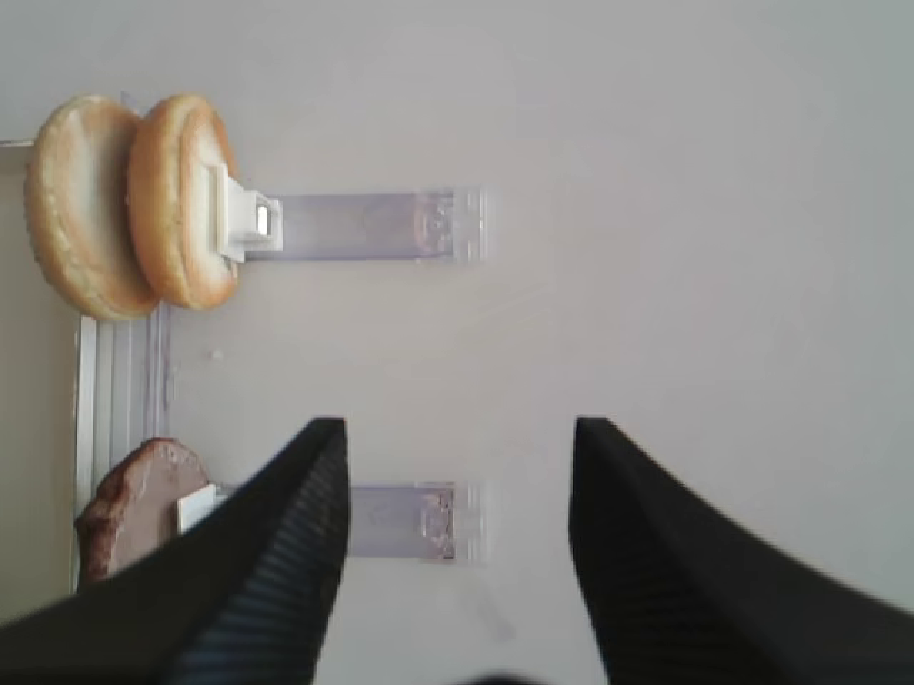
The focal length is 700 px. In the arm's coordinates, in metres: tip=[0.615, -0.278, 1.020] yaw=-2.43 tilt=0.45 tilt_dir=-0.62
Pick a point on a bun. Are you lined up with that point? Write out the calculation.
Bun: at (182, 141)
Where the gripper would land: (507, 399)
Error right in the picture: about -0.122 m
Error up in the picture: about 0.103 m
Picture right, in the arm's axes = (cos(yaw), sin(yaw)) = (cos(-2.43), sin(-2.43)) = (-0.757, -0.653)
Picture up, in the arm's axes = (-sin(yaw), cos(yaw)) = (0.653, -0.757)
Move = error right * picture right + error up * picture up = -0.122 * (-0.757, -0.653) + 0.103 * (0.653, -0.757) = (0.160, 0.002) m
Goal = tip + move = (0.615, -0.278) + (0.160, 0.002) = (0.775, -0.276) m
Distance to move = sqrt(0.160^2 + 0.002^2) = 0.160 m
Lined up (within 0.02 m)? 0.160 >= 0.02, so no
